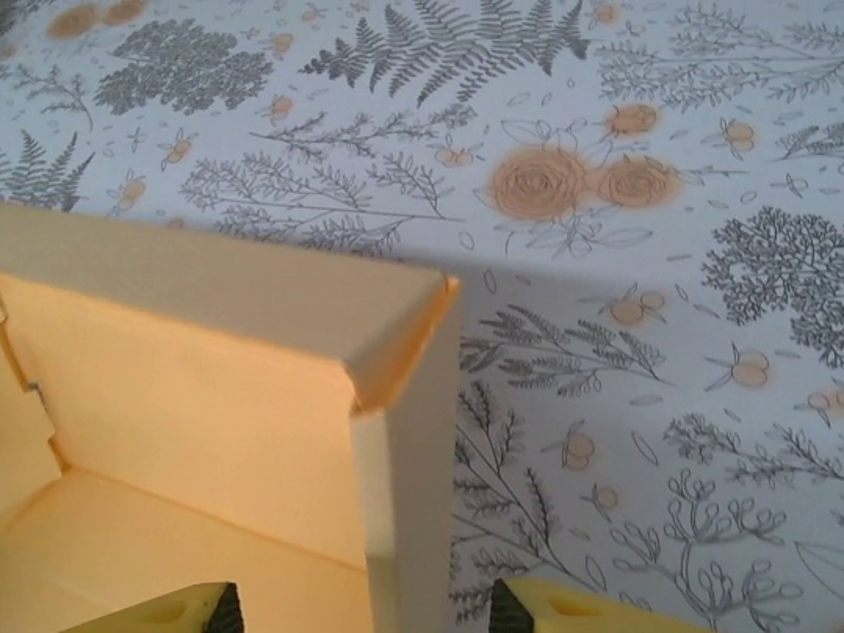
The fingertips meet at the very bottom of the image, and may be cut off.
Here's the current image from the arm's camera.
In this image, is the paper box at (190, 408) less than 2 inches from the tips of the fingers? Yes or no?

no

